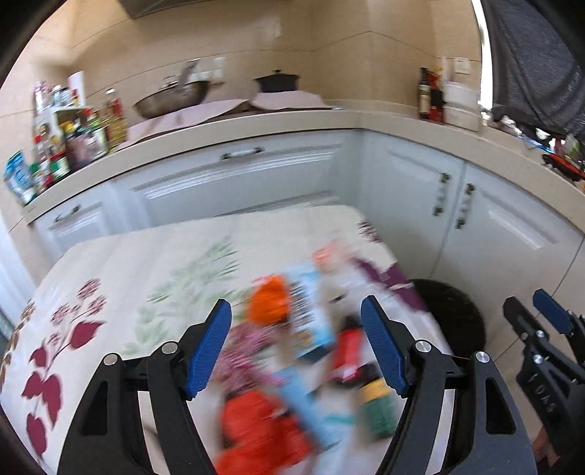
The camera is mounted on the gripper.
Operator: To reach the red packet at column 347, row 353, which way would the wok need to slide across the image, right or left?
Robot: Right.
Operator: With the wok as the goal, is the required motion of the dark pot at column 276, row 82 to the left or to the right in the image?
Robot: Left.
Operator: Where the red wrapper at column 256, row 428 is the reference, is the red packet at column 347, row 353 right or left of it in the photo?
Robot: Right.
